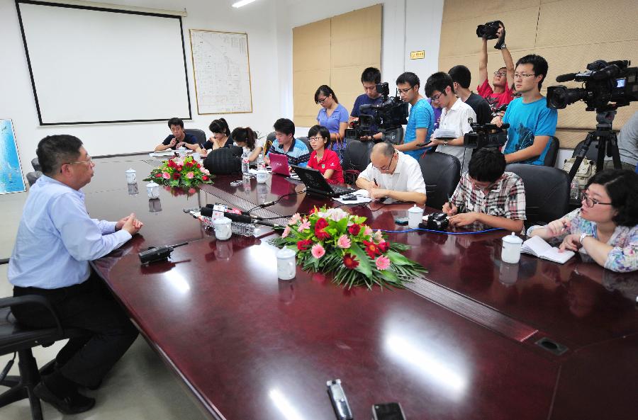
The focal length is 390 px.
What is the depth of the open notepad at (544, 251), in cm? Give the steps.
Edge pixels: (522, 243), (573, 256)
Physical size ≈ 20.9 cm
Apparent size = √((573 - 522)² + (256 - 243)²) = 53 px
Distance from the camera = focal length · physical size / apparent size = 390 · 20.9 / 53 = 153.8 cm
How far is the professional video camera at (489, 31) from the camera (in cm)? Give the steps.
Edge pixels: (476, 30), (502, 24)
Physical size ≈ 24.6 cm
Apparent size = √((502 - 476)² + (30 - 24)²) = 27 px
Distance from the camera = focal length · physical size / apparent size = 390 · 24.6 / 27 = 355.3 cm
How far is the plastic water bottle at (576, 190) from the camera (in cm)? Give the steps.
Edge pixels: (576, 177), (575, 200)
Physical size ≈ 19.7 cm
Apparent size = √((576 - 575)² + (200 - 177)²) = 23 px
Distance from the camera = focal length · physical size / apparent size = 390 · 19.7 / 23 = 334.0 cm
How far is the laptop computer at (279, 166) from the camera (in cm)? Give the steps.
Edge pixels: (279, 154), (279, 175)
Physical size ≈ 18.1 cm
Apparent size = 175 - 154 = 21 px
Distance from the camera = focal length · physical size / apparent size = 390 · 18.1 / 21 = 336.1 cm
